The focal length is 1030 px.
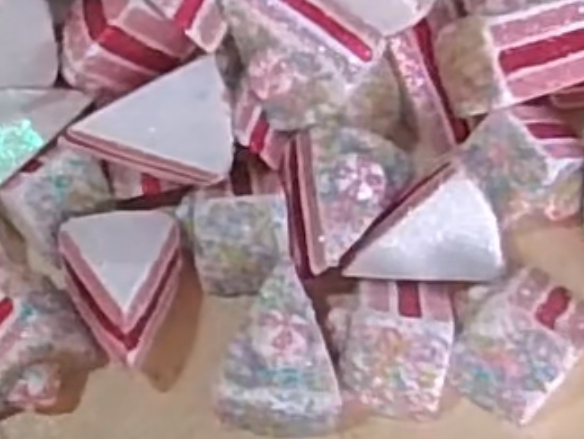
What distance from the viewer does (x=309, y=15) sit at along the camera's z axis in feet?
1.876

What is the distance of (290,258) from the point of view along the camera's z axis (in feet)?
1.932

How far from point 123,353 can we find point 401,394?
153 mm

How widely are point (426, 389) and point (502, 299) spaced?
6.3cm

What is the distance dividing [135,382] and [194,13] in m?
0.215

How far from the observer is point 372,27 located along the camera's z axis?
60.6 cm

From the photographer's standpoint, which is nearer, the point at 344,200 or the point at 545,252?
the point at 344,200

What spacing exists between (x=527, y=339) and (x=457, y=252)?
0.068 metres

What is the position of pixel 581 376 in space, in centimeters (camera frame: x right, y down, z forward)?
(16.7, 9.2, 62.1)

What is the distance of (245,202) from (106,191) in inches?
3.84

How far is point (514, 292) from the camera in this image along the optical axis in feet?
1.894

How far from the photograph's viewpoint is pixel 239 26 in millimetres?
572

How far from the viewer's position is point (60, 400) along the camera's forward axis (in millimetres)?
589

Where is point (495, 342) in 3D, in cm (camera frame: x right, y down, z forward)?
(10.7, 6.5, 56.0)

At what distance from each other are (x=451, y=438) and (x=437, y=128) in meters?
0.205

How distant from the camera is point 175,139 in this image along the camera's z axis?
563mm

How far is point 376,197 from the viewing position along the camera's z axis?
0.595 meters

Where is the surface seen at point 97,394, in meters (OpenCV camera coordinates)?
(-0.113, 0.102, 0.592)

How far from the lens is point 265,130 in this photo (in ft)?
2.019
